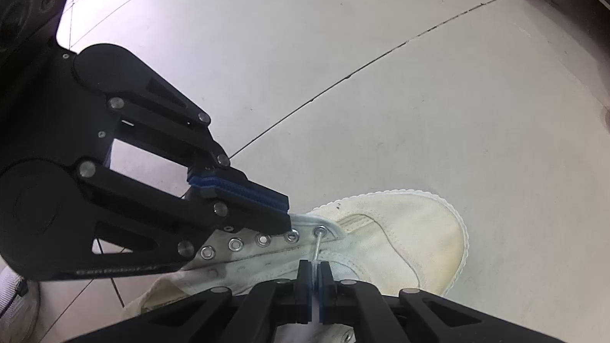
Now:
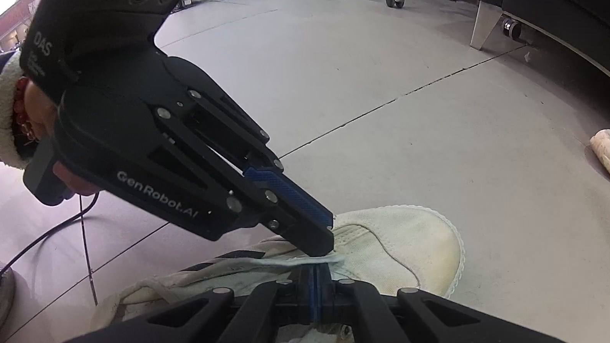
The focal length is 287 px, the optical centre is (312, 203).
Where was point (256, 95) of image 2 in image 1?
[250, 41]
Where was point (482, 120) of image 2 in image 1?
[501, 71]
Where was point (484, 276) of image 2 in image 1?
[486, 262]
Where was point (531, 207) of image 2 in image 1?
[545, 183]
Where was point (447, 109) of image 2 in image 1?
[463, 56]
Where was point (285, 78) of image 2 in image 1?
[281, 18]
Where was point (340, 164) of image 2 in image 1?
[345, 129]
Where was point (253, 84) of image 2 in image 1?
[246, 27]
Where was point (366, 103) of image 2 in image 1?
[374, 47]
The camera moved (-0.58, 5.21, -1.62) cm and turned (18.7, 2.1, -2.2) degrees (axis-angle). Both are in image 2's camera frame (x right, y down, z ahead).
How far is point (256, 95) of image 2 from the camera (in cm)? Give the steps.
Same point in image 1: (250, 41)
Lens distortion: too large to triangulate
Estimated depth ≈ 35.2 cm
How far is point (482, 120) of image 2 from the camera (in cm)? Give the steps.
Same point in image 1: (501, 71)
Lens distortion: too large to triangulate
Estimated depth ≈ 30.7 cm
